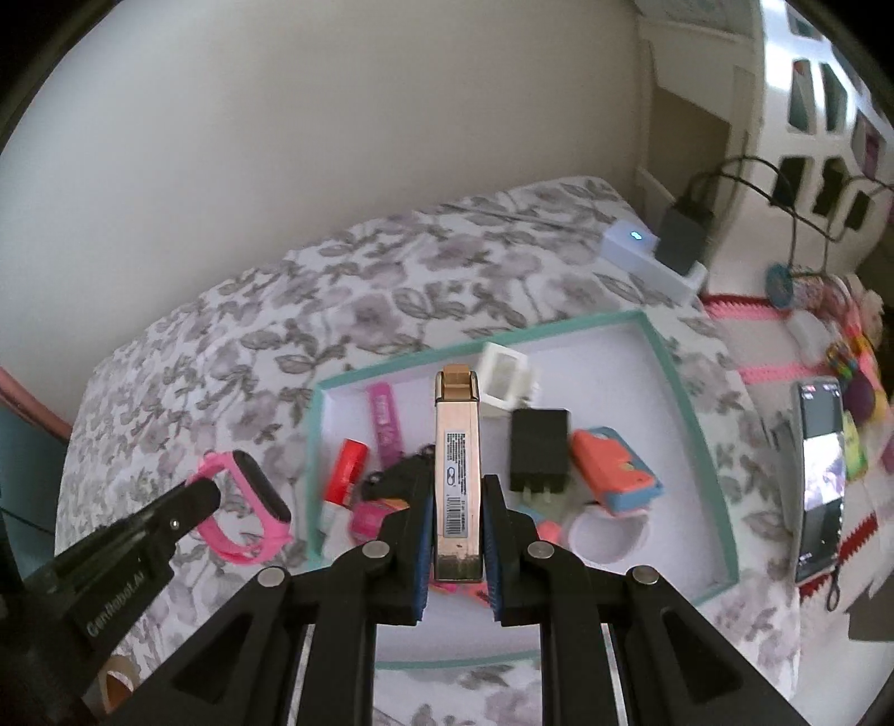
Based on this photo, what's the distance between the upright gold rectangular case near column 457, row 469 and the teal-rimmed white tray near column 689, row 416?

about 20.0cm

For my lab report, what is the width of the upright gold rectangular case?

about 1.5cm

